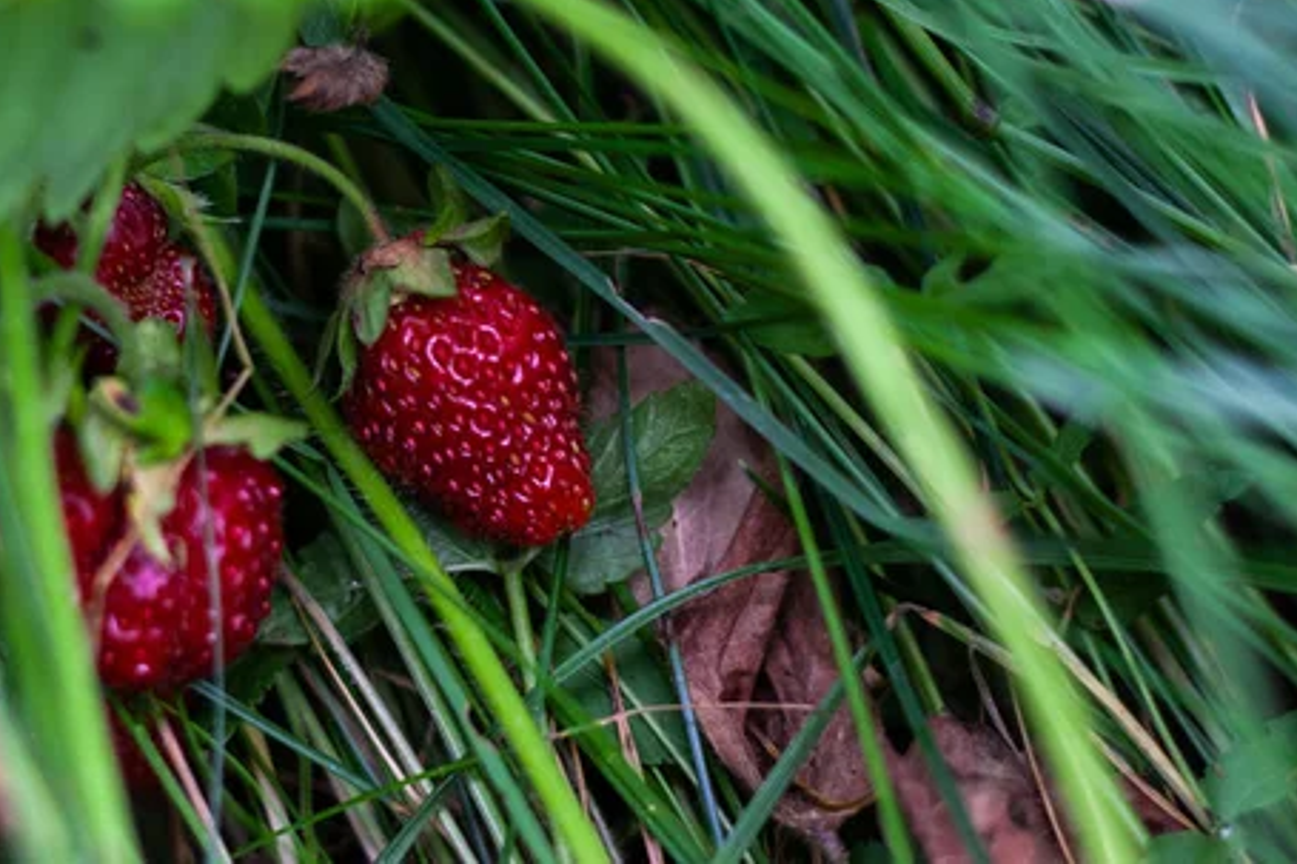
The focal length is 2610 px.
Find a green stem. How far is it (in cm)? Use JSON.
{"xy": [297, 161], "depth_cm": 24.5}
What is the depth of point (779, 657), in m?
0.271
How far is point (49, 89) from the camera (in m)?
0.192
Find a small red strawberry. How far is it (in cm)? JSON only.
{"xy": [468, 394], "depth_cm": 24.7}
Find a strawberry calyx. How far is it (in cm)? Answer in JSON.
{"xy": [163, 446], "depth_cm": 21.9}
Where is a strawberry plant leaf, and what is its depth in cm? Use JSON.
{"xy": [659, 480], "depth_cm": 26.2}
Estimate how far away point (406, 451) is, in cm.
24.9
